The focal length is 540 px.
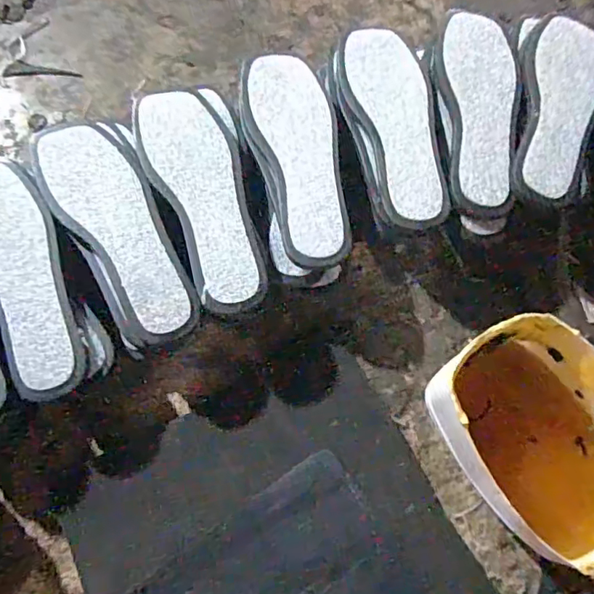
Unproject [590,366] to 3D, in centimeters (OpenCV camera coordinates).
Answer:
(23.7, 5.6, 43.7)

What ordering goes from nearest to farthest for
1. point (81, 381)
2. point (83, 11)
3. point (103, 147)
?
1. point (81, 381)
2. point (103, 147)
3. point (83, 11)

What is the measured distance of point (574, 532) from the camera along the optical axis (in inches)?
18.58

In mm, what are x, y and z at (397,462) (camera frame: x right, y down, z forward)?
(97, 159, 521)

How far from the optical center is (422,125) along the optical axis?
53.1cm

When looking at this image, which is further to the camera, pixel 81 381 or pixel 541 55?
pixel 541 55

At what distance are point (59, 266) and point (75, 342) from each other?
72mm

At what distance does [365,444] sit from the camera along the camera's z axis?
0.524m

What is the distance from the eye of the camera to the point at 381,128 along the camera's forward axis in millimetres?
532

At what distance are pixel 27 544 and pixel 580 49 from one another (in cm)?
71.8

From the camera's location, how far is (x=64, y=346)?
0.467 m

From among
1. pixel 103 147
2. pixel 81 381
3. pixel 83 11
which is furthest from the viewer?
pixel 83 11

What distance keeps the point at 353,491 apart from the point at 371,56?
0.436 meters

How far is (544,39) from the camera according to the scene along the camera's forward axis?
0.566 metres

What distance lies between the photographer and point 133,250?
48.6 cm

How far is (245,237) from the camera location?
0.493 m

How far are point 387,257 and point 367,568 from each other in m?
0.296

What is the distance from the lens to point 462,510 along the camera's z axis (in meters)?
0.506

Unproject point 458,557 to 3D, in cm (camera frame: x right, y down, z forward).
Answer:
(14.8, 23.9, 49.6)

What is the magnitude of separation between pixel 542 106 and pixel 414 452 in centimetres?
36.4

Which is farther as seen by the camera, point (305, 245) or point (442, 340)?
point (442, 340)

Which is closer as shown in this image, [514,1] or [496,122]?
[496,122]

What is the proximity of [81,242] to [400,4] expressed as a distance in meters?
0.516
